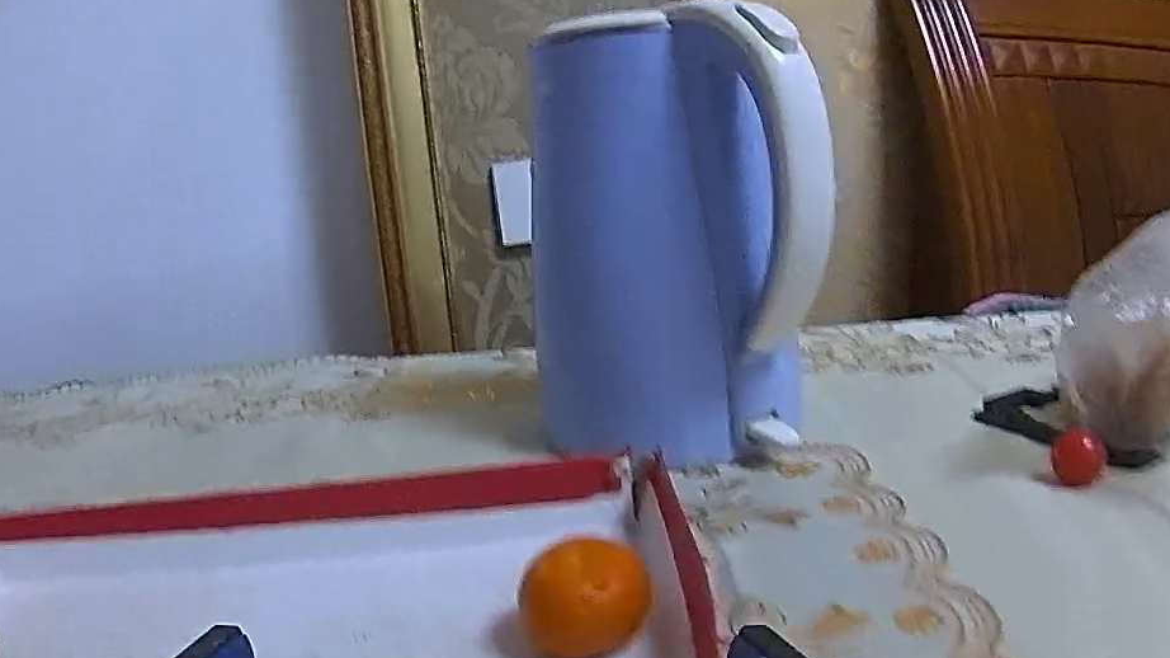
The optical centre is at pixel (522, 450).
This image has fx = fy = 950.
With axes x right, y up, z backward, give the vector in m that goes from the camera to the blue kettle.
(0.093, 0.130, -0.445)
